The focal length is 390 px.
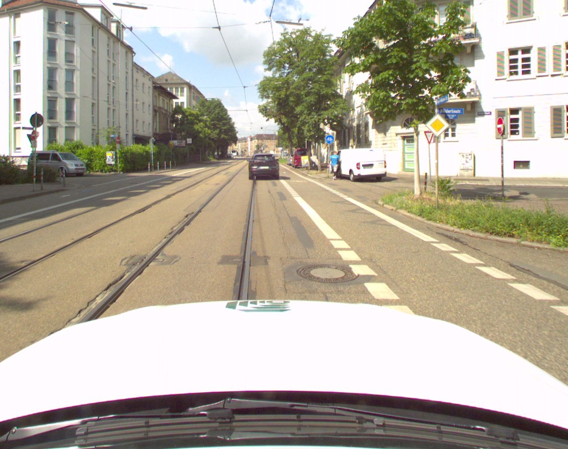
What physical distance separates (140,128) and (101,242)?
52.4 metres

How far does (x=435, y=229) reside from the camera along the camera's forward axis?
8.39 metres

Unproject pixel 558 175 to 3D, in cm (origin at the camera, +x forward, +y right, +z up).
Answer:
(2209, 1449, 275)

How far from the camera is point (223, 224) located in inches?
333

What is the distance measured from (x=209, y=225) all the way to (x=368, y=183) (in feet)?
45.5

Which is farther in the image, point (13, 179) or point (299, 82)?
point (299, 82)

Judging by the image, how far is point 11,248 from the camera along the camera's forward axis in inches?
248

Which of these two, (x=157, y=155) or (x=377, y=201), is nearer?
(x=377, y=201)

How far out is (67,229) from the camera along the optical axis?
7.90 meters

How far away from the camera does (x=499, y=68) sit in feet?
72.2

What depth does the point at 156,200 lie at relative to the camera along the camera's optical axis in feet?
41.5

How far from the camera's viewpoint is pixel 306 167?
36316 millimetres

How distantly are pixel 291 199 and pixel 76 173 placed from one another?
22514mm

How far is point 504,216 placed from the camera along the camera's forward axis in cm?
801

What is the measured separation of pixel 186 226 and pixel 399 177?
18355 mm

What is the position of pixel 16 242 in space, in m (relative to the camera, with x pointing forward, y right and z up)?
(6.79, -4.79, -0.33)

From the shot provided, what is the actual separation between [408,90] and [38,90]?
3430 centimetres

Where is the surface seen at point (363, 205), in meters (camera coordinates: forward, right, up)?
(11.78, 2.25, 0.60)

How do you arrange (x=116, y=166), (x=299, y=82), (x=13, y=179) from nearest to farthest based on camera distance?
(x=13, y=179) → (x=299, y=82) → (x=116, y=166)

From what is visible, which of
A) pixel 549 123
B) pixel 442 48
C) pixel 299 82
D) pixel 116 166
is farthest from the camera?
pixel 116 166

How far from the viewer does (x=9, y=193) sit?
48.5 feet

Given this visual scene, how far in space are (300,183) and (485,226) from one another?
1204 centimetres

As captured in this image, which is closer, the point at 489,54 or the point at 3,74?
the point at 489,54
